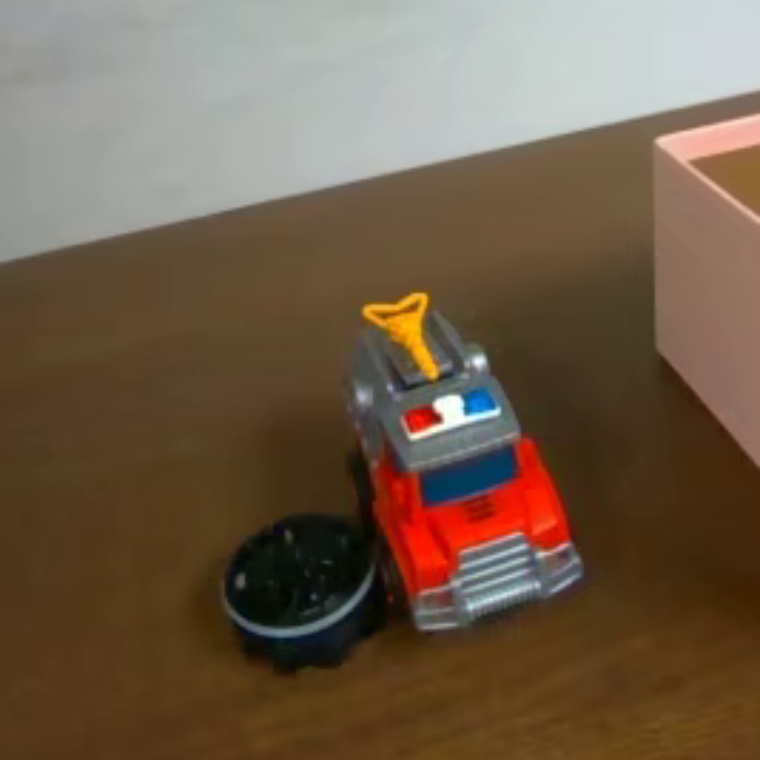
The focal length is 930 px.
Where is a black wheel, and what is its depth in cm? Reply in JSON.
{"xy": [303, 587], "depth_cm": 30.3}
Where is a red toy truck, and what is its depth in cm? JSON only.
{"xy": [454, 485], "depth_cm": 28.6}
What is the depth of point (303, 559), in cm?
31.3
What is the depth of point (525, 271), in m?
0.496
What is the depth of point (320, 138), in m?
0.623
